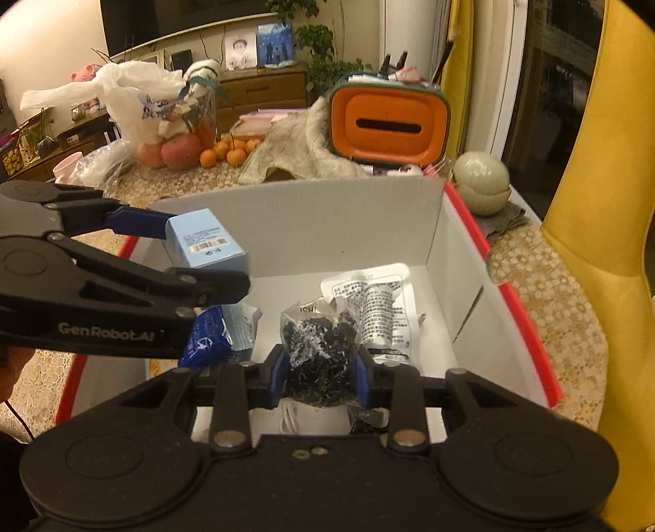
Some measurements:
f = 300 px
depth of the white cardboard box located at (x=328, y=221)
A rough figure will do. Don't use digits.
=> Twenty-eight centimetres.
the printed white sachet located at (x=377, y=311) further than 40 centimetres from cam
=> No.
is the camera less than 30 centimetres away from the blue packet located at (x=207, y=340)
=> Yes.
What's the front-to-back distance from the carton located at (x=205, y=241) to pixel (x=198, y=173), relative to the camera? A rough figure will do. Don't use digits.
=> Thirty-five centimetres.
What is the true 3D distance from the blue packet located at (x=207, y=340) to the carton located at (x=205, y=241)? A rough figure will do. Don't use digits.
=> Six centimetres.
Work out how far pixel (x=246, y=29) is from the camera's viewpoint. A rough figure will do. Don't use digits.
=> One hundred thirty-three centimetres.
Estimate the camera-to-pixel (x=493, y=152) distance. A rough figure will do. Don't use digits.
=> One hundred twenty-six centimetres.
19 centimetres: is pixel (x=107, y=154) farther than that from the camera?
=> Yes.
